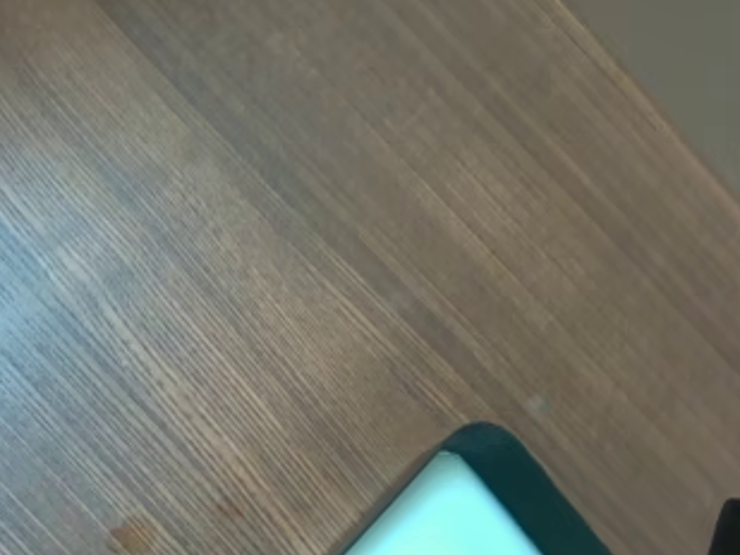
1. Report the depth value at the surface at (264, 374).
a: 0.366 meters
b: 0.582 meters
a
2. Of the two, the surface at (154, 305) and the surface at (635, 360), which is closest to the camera?
a: the surface at (635, 360)
b: the surface at (154, 305)
b
3. At what distance from the camera does the surface at (331, 484) appear?
a: 0.361 meters
b: 0.181 meters
c: 0.090 meters
a
4. Looking at this photo, what's the depth of the surface at (621, 331)?
a: 0.231 meters
b: 0.116 meters
c: 0.460 meters
c
5. Is the surface at (640, 68) more in the foreground than the surface at (5, 259)?
a: Yes
b: No
b
6. Let me check the distance from the surface at (154, 305) to the surface at (5, 259).
a: 0.115 meters
b: 0.040 meters
c: 0.068 meters
d: 0.195 meters
c
7. how far away is the surface at (635, 360) from the surface at (621, 331)
[m]
0.018 meters
8. Q: distance between the surface at (640, 68) and the surface at (264, 374)?
a: 0.336 meters
b: 0.546 meters
a
